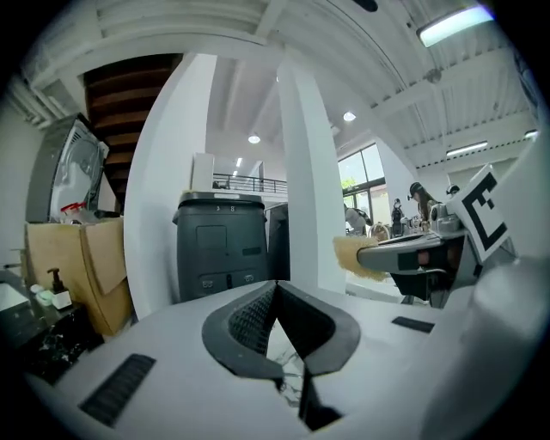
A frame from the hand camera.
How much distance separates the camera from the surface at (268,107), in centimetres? roughly 273.8 centimetres
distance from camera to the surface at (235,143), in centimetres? roughly 366.3 centimetres
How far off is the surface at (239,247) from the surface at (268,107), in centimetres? roughly 363.6 centimetres
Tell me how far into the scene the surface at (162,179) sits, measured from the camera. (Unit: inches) roughly 28.9 inches
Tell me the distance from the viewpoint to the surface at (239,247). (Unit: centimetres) roughly 75.1 centimetres
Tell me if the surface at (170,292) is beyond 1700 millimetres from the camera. no
